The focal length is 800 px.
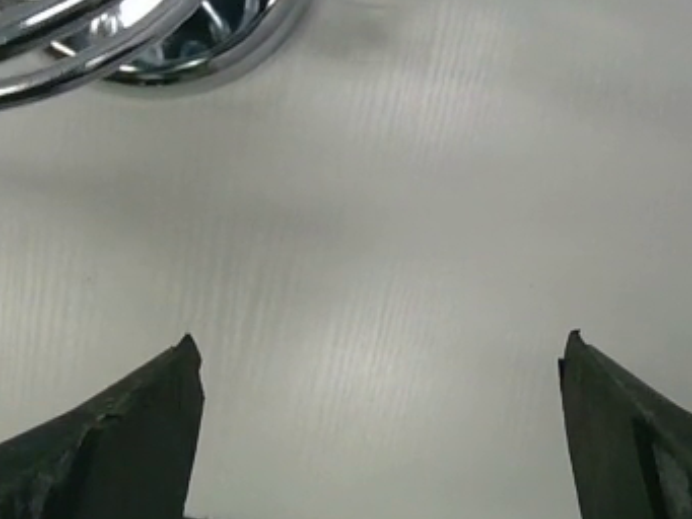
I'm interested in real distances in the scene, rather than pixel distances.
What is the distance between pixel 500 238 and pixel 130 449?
10.49 inches

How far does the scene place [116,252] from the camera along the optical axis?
35.7 centimetres

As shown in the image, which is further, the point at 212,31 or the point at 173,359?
the point at 212,31

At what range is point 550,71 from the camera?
34.8 centimetres

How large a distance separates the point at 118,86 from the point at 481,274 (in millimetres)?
178

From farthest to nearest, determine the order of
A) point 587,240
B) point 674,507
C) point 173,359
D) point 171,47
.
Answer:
1. point 587,240
2. point 171,47
3. point 173,359
4. point 674,507

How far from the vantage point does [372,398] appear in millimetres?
369

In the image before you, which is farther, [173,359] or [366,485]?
[366,485]

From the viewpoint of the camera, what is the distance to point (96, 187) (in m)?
0.353

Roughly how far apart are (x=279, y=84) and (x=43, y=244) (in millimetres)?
124

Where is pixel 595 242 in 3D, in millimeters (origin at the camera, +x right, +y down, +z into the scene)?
(115, -8, 360)

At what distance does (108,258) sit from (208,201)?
0.050 meters

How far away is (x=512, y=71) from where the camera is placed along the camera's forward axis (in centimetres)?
34.8

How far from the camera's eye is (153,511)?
123 mm

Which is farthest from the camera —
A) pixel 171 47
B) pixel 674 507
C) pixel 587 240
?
pixel 587 240

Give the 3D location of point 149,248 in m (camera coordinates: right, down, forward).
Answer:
(-0.086, -0.005, 0.357)

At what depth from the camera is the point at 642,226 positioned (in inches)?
14.13

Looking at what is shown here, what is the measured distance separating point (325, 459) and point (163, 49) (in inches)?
7.66

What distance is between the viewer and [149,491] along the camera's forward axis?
12.1 cm

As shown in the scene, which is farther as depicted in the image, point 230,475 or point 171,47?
point 230,475

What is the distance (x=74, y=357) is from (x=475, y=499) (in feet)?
0.644

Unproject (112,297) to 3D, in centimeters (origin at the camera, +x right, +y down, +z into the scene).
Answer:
(-10.2, 1.7, 36.0)

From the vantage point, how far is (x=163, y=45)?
0.332 m
